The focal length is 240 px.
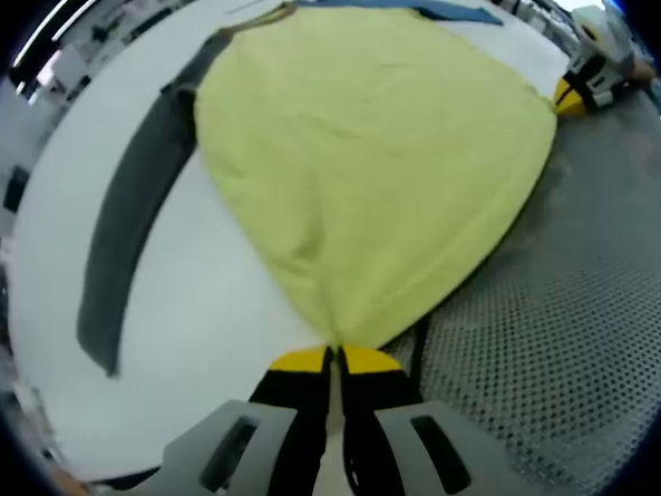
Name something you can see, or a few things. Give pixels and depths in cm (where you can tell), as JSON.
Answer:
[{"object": "yellow shirt", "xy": [372, 153], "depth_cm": 14.8}, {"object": "grey sleeve", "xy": [134, 220], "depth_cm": 15.3}, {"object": "grey perforated mat", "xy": [557, 320]}, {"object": "blue sleeve", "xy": [414, 6]}]

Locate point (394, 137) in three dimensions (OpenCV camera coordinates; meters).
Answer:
(0.045, -0.077, 0.150)

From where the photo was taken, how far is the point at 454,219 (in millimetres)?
133

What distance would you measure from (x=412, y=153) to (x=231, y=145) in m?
0.134

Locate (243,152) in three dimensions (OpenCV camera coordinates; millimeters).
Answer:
(-64, -70, 156)

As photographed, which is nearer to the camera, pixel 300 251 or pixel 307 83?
pixel 300 251

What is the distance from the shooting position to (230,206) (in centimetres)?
14.8

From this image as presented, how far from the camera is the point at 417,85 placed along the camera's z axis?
16.3 cm

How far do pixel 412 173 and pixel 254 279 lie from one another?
0.393ft

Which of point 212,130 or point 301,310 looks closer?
point 301,310

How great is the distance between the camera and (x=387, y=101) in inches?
6.23

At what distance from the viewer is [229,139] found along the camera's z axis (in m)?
0.159

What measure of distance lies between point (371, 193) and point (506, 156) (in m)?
0.124

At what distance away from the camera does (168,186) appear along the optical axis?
0.158 metres

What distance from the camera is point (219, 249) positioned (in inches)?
5.58

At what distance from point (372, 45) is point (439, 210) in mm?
203

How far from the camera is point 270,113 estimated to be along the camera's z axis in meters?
0.163
